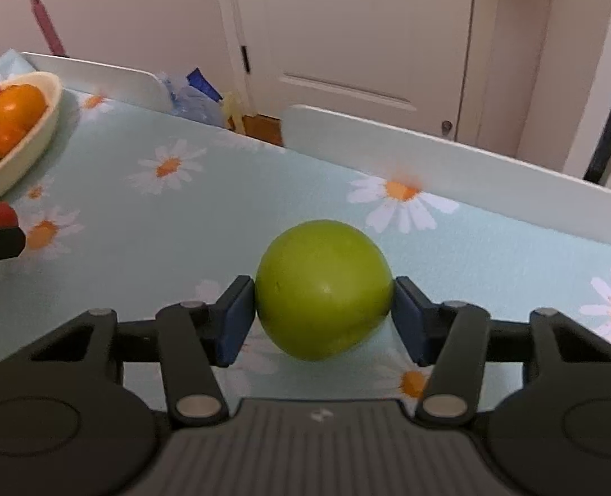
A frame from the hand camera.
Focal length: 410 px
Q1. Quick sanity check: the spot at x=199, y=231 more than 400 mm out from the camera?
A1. No.

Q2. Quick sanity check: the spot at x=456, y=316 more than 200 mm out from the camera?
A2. No.

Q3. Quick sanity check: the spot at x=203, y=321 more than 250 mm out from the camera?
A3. No.

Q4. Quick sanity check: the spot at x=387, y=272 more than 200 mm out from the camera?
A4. No.

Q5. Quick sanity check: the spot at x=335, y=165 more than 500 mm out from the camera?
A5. No.

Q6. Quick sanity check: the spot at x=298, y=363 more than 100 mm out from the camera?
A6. Yes.

